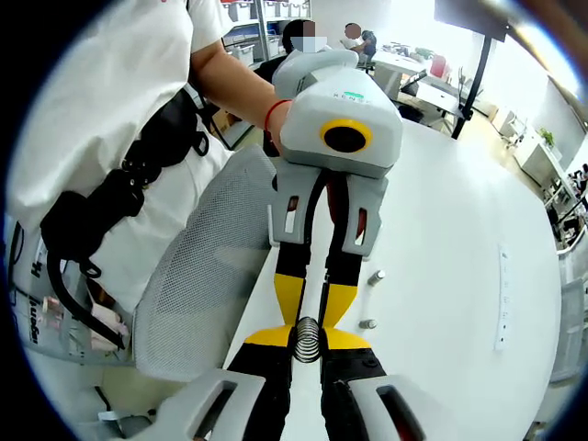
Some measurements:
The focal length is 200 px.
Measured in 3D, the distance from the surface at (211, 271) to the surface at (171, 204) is 6.1 inches.
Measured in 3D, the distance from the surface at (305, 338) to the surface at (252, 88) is 10.3 inches.
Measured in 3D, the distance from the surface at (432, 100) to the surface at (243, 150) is 31.4 inches.
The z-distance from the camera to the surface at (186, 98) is 6.8 inches.
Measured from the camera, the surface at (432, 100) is 20.9 inches away.
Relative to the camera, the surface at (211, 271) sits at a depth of 11.9 inches.
